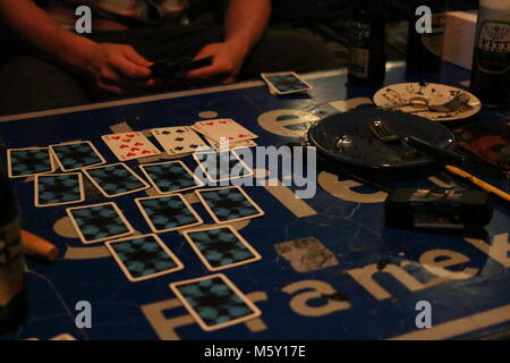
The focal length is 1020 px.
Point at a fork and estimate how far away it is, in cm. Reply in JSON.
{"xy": [411, 142], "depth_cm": 138.7}
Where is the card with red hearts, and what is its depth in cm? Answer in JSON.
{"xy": [223, 131], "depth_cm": 150.9}
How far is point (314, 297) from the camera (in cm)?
113.6
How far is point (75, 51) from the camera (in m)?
1.851
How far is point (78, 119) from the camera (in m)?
1.565
